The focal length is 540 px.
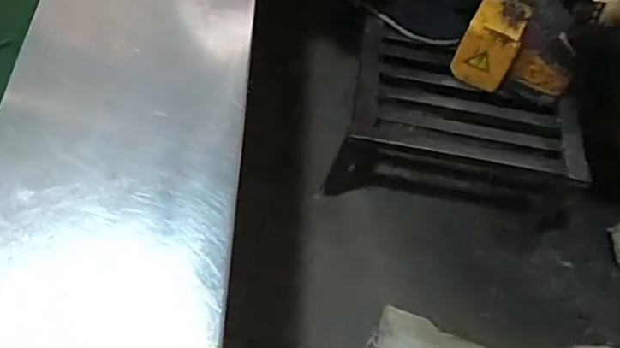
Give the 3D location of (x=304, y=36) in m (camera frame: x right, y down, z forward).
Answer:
(-0.015, -0.313, 1.216)

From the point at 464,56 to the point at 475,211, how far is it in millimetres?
376

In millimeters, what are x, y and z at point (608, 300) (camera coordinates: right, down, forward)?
(643, 273, 1284)

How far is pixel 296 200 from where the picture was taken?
50.27 inches

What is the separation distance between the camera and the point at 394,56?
117.9 centimetres

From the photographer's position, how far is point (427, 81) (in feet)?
3.87

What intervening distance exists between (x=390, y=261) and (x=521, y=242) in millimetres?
296

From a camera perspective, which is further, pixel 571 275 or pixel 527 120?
pixel 571 275

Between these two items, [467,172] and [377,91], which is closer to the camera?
[377,91]

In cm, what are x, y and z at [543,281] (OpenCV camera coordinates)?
(51.7, 24.0, 130.2)

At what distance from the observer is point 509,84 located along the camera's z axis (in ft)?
3.74

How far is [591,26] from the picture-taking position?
1173mm

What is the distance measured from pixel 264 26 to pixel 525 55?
0.54 m

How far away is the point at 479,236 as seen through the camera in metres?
1.31

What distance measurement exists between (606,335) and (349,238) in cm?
58.1

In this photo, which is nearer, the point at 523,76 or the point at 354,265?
the point at 523,76

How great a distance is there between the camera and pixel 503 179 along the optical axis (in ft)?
4.24

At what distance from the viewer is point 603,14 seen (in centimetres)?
115.8

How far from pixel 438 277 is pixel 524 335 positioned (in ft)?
0.71

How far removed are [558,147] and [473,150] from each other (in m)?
0.16

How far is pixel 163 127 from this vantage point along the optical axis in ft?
1.58
